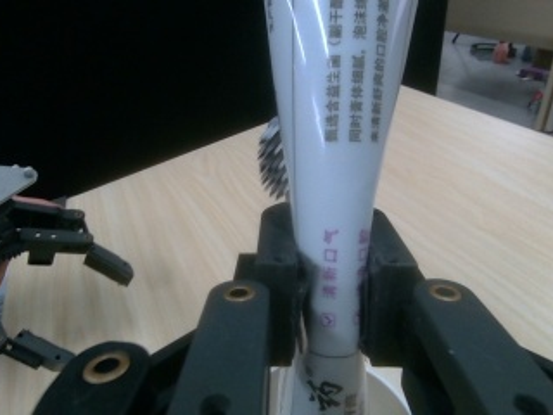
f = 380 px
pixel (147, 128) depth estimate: 65.1cm.
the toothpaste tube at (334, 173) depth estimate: 7.2cm.
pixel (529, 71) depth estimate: 207.9cm.
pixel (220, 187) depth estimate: 45.1cm.
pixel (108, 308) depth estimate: 33.2cm.
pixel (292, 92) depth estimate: 7.1cm.
